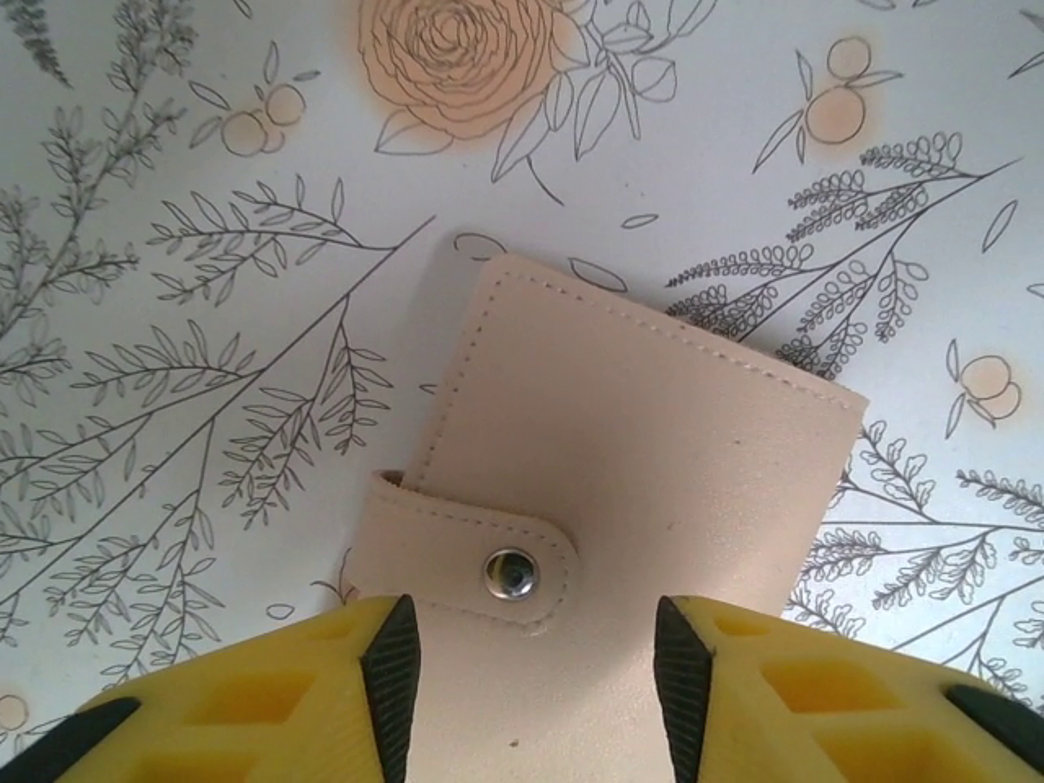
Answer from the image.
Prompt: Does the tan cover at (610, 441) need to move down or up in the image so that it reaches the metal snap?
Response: Down.

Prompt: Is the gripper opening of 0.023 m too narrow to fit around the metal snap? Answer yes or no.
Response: No.

